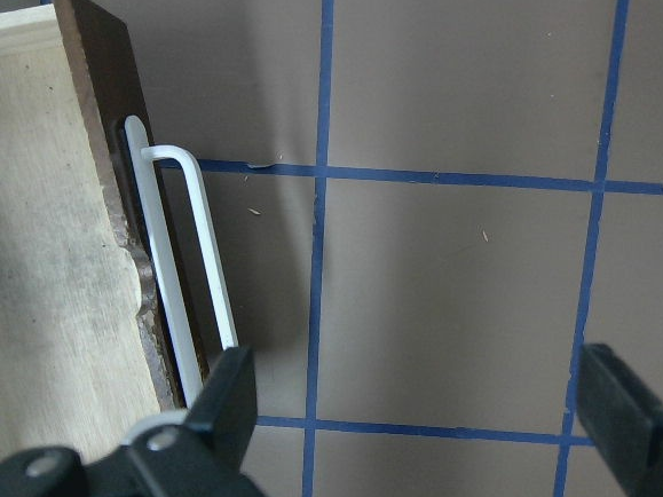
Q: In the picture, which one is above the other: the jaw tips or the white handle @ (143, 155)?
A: the white handle @ (143, 155)
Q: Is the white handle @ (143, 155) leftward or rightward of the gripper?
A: left
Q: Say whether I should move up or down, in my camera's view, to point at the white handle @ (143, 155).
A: up
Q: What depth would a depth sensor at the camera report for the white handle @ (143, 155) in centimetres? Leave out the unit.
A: 32.1
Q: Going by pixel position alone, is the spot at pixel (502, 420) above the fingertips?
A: no
